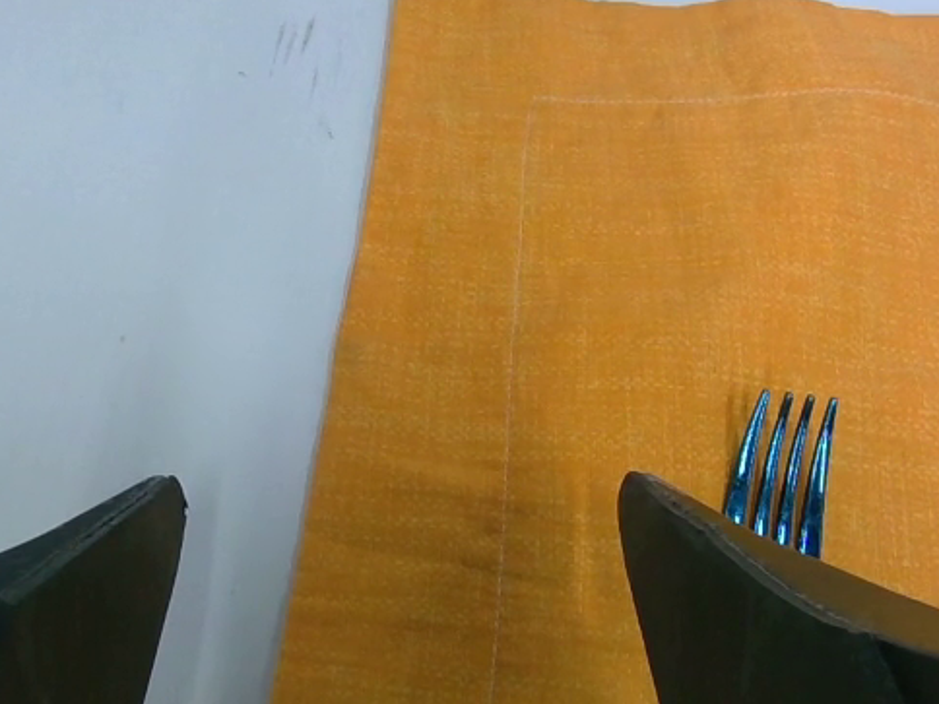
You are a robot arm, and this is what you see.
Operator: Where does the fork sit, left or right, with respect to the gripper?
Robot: right
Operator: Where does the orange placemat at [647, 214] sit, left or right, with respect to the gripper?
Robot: right
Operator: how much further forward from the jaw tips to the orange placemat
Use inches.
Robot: 3.7
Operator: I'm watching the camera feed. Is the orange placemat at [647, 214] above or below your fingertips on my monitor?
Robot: above
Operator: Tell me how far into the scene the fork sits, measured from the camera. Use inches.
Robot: 6.8
